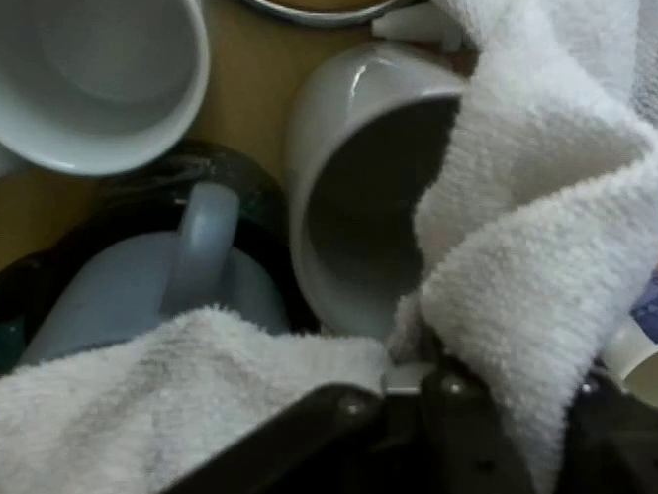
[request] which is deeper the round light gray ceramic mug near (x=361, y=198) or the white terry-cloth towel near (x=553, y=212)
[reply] round light gray ceramic mug
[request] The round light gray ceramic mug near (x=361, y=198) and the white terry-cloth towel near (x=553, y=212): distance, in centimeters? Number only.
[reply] 20.6
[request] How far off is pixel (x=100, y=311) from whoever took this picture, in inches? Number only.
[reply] 7.8
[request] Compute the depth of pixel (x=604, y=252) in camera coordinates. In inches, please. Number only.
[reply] 5.0
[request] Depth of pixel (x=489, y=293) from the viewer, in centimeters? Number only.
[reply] 13.2
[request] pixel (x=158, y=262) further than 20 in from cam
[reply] no
